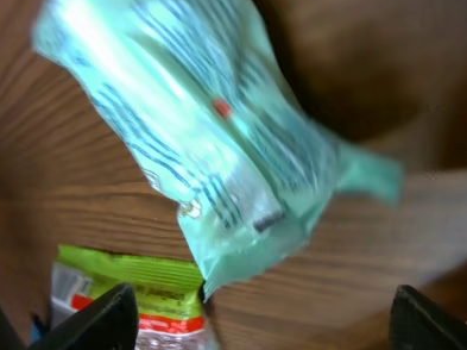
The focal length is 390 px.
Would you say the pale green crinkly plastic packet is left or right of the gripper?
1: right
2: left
2
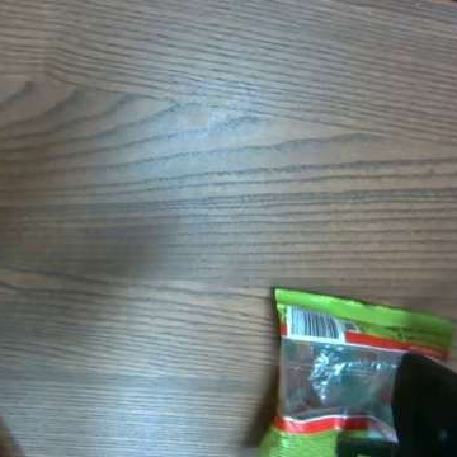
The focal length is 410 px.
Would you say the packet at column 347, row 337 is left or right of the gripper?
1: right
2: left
1
